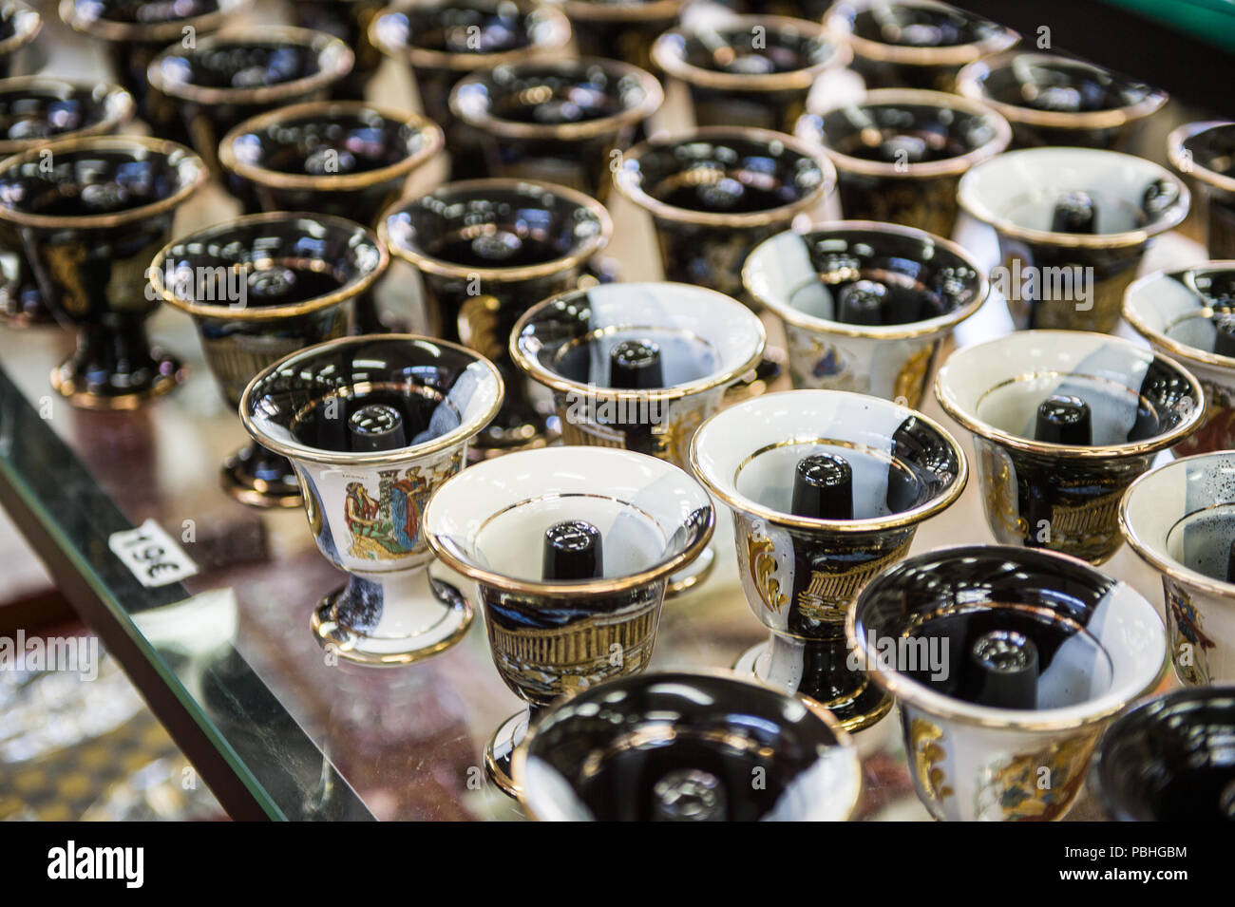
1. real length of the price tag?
About 2.9 cm.
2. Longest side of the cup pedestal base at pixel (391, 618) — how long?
About 4.8 cm.
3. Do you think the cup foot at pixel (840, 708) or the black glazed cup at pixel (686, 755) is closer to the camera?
The black glazed cup.
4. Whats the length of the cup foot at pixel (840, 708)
About 4.5 cm.
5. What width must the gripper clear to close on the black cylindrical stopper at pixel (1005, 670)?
About 1.9 cm.
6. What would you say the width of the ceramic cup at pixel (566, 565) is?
About 8.8 cm.
